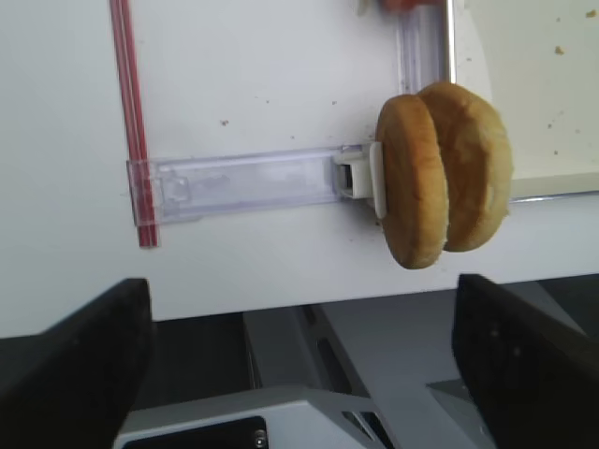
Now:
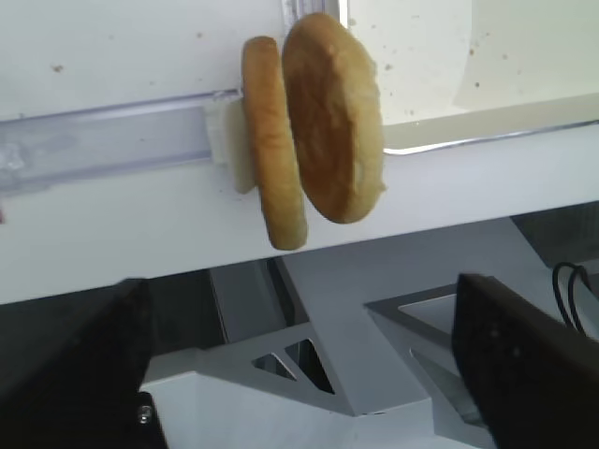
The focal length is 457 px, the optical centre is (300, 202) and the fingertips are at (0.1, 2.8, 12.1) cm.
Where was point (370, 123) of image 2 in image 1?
[502, 154]
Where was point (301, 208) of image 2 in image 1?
[445, 220]
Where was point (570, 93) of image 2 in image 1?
out of view
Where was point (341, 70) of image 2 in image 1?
[475, 115]
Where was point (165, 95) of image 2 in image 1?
[303, 147]
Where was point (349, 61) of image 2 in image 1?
[481, 108]
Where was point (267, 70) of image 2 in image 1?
[420, 113]
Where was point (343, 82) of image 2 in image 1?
[478, 124]
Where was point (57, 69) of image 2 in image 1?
[224, 123]
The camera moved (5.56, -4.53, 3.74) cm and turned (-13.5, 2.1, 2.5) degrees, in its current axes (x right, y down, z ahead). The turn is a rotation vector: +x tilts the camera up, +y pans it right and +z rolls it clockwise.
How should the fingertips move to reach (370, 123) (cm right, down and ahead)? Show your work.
In image 1: (502, 154)
Lens distortion: small
Corrected for the turn = (502, 154) rotated by (13.5, -2.1, -2.5) degrees = (488, 33)
Shift in x = 488 - 370 = 118 px
Pixels from centre = 488 - 300 = 188 px
Depth = (focal length * move right - pixels from centre * move ahead) / shift = (457 * 5.56 - 188 * 3.74) / 118 = (2540.92 - 703.12) / 118 = 1837.8 / 118 = 15.6 cm
Right of the camera = (x - centre x) * depth / focal length = (370 - 300) * 15.6 / 457 = 2.4 cm
Down from the camera = (y - centre y) * depth / focal length = (123 - 202) * 15.6 / 457 = -2.7 cm
From the fingertips = (right, down, depth) - fingertips = (2.4, -2.7, 15.6) - (0.1, 2.8, 12.1) = (2.3, -5.5, 3.5) cm
If I closed now, would that point be between the fingertips? no
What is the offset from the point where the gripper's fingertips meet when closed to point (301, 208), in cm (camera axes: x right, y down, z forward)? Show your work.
In image 1: (445, 220)
Lens distortion: small
Corrected for the turn = (445, 220) rotated by (13.5, -2.1, -2.5) degrees = (428, 105)
Shift in x = 428 - 301 = 127 px
Pixels from centre = 428 - 300 = 128 px
Depth = (focal length * move right - pixels from centre * move ahead) / shift = (457 * 5.56 - 128 * 3.74) / 127 = (2540.92 - 478.72) / 127 = 2062.2 / 127 = 16.2 cm
Right of the camera = (x - centre x) * depth / focal length = (301 - 300) * 16.2 / 457 = 0.0 cm
Down from the camera = (y - centre y) * depth / focal length = (208 - 202) * 16.2 / 457 = 0.2 cm
From the fingertips = (right, down, depth) - fingertips = (0.0, 0.2, 16.2) - (0.1, 2.8, 12.1) = (-0.1, -2.6, 4.1) cm
If I closed now, would that point be between the fingertips? no
